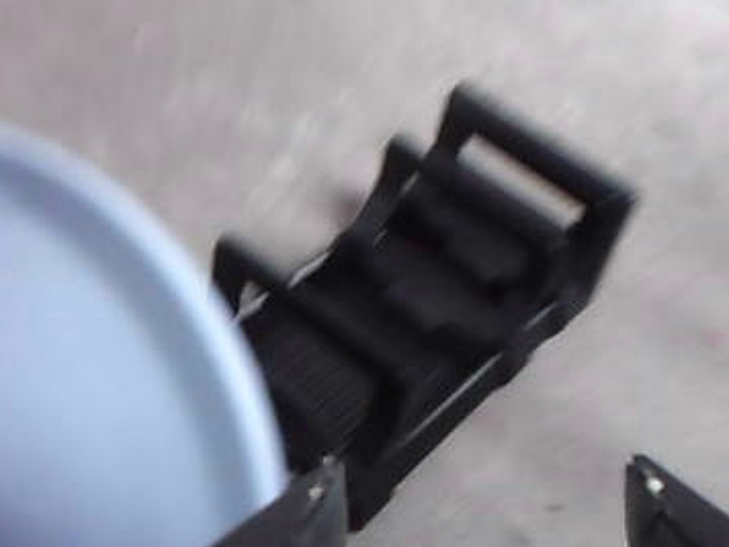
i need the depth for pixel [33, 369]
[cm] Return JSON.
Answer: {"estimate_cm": 30.5}
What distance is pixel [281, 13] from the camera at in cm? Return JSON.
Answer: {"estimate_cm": 67.2}
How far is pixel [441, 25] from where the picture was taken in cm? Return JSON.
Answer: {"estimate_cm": 69.6}
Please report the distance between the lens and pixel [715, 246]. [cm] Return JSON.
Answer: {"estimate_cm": 56.1}
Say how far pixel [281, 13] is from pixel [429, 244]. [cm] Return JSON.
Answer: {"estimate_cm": 25.6}
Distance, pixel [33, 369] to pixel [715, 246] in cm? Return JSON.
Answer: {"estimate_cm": 41.3}
